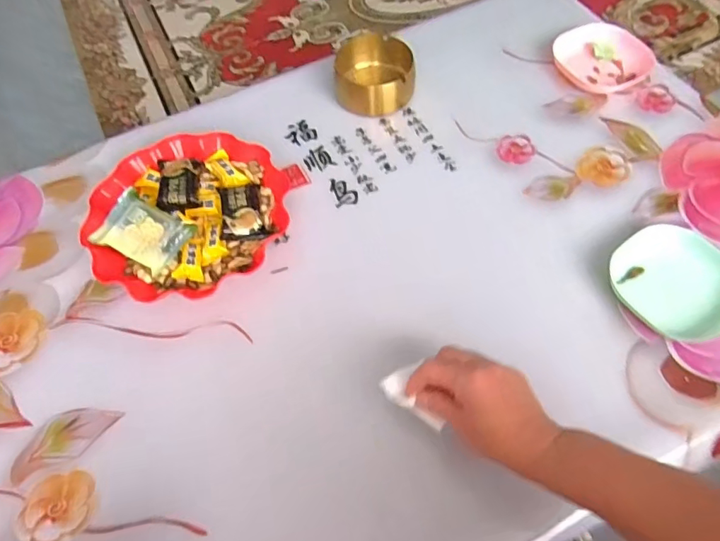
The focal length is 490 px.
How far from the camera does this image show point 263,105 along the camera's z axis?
714 millimetres

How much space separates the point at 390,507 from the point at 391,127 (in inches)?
19.09

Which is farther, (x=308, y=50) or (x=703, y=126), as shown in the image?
(x=308, y=50)

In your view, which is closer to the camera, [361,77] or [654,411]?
[654,411]

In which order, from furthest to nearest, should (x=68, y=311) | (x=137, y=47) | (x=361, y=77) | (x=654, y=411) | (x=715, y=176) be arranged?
(x=137, y=47), (x=361, y=77), (x=715, y=176), (x=68, y=311), (x=654, y=411)

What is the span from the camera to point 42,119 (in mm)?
1289

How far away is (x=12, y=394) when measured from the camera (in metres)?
0.511

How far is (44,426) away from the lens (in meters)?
0.493

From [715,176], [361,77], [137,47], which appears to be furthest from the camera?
[137,47]

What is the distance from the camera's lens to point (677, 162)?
631 millimetres

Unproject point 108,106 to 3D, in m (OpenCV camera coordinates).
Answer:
(-0.684, -0.446, 1.326)

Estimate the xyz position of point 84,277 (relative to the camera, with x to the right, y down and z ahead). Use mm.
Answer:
(-327, 8, 578)

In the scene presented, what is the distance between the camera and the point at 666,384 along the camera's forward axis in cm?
49.5

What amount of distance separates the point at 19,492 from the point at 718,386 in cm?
69.0

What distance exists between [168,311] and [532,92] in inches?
22.85

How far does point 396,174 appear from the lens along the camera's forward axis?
64.1cm

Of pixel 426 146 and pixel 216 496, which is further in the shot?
pixel 426 146

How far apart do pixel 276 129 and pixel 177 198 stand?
0.622ft

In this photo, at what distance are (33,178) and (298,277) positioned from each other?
1.301 feet

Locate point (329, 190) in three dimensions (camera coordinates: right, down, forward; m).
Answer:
(-0.040, -0.104, 0.633)

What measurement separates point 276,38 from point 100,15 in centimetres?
56.2

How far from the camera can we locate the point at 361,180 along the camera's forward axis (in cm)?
63.6

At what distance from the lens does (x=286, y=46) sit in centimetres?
144.3
